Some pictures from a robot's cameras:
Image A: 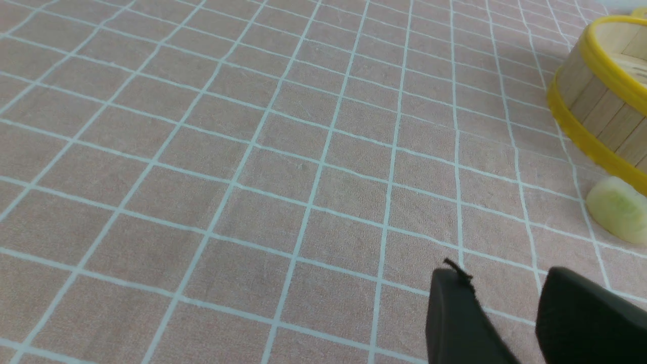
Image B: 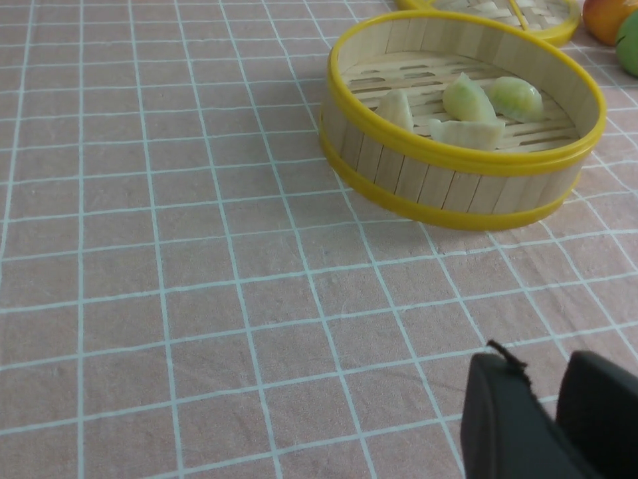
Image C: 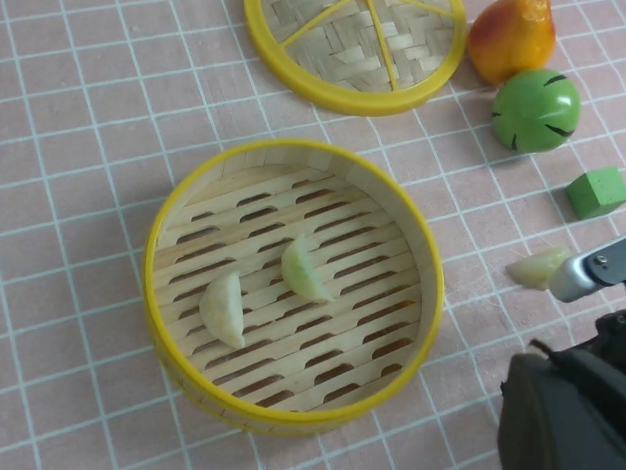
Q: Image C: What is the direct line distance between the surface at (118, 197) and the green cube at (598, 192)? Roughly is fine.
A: around 42 cm
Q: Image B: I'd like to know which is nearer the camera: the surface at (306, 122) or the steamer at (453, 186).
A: the steamer at (453, 186)
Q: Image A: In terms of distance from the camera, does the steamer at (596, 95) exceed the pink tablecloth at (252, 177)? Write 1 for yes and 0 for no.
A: 1
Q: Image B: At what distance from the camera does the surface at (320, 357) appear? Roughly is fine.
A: around 36 cm
